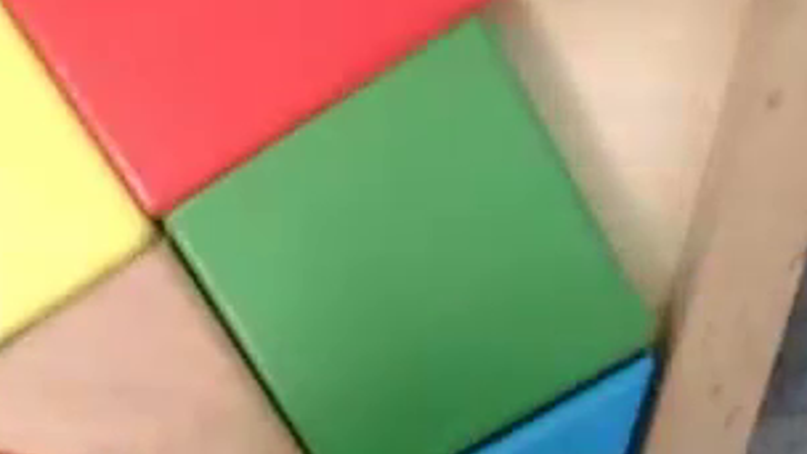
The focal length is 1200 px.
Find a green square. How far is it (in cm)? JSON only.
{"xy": [410, 274], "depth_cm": 12.7}
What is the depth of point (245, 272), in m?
0.13
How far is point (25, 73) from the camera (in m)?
0.12
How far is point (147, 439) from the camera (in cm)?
13.7
